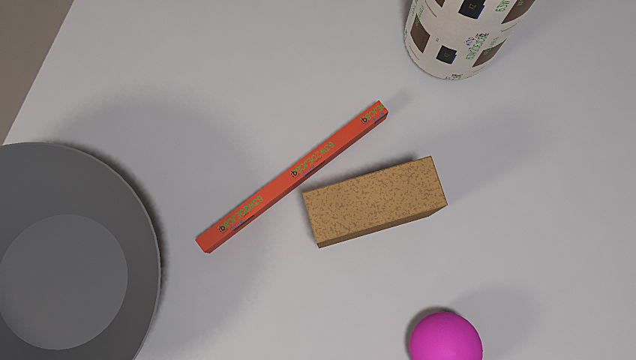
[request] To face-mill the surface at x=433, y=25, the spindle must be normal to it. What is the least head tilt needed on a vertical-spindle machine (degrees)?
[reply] 90
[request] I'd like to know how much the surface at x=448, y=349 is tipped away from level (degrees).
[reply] 9
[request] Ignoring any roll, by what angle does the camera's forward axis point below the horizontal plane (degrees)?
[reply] 79
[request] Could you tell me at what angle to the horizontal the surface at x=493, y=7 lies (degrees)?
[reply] 90
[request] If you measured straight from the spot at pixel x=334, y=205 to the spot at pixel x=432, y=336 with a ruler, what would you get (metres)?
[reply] 0.094
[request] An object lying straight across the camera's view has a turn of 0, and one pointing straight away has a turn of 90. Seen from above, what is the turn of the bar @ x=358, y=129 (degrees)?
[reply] 38
